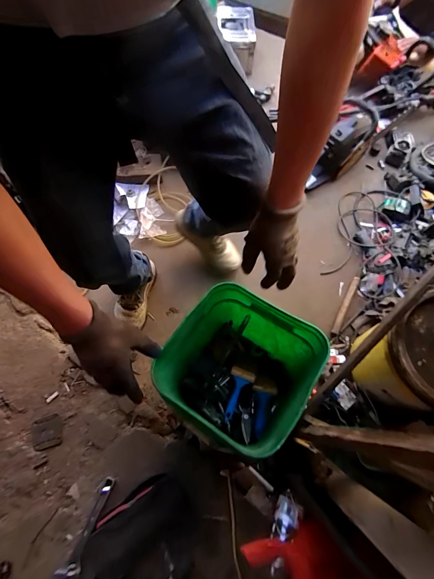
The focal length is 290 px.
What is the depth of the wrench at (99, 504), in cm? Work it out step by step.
Edges: (115, 479), (61, 578)
True size across the line of sight ≈ 28.3 cm
Size in pixels = √((115 - 61)² + (578 - 479)²) = 113 px
Distance = focal length · true size / size in pixels = 290 · 28.3 / 113 = 72.6 cm
